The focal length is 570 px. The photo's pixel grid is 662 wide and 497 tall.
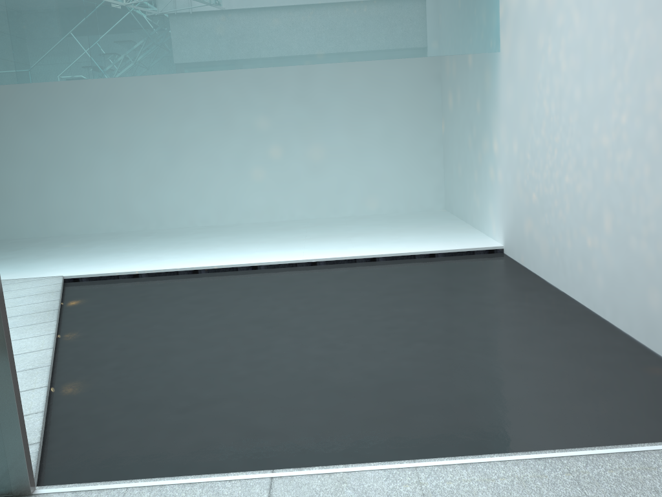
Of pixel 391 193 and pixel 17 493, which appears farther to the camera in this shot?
pixel 391 193

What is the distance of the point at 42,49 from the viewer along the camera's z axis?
4.49 m

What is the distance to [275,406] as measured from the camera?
236cm

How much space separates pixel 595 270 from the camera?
3.19m

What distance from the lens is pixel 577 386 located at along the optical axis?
2.35 metres

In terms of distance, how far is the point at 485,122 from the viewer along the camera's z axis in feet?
16.7

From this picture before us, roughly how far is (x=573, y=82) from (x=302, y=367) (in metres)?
2.22

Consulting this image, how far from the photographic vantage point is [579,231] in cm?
335

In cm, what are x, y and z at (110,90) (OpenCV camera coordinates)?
(-261, -163, 677)

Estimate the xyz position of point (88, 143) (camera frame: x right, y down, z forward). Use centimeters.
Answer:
(-291, -102, 687)

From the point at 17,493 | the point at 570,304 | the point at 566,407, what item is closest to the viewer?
the point at 17,493

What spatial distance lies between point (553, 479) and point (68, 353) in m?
2.54

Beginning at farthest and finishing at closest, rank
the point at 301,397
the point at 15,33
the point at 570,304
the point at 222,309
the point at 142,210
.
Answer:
1. the point at 142,210
2. the point at 15,33
3. the point at 222,309
4. the point at 570,304
5. the point at 301,397

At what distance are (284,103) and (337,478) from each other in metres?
5.60

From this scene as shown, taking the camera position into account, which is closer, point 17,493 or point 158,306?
point 17,493

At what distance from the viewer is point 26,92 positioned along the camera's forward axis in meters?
6.76

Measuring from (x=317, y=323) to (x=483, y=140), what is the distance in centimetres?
271

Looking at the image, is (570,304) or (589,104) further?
(570,304)

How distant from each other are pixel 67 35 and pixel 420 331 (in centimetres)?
356

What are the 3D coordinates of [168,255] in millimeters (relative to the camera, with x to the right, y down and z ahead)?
(-1525, 250, 5372)

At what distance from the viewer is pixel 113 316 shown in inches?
148

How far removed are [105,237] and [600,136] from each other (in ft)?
18.1

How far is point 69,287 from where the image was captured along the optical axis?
4.62 metres
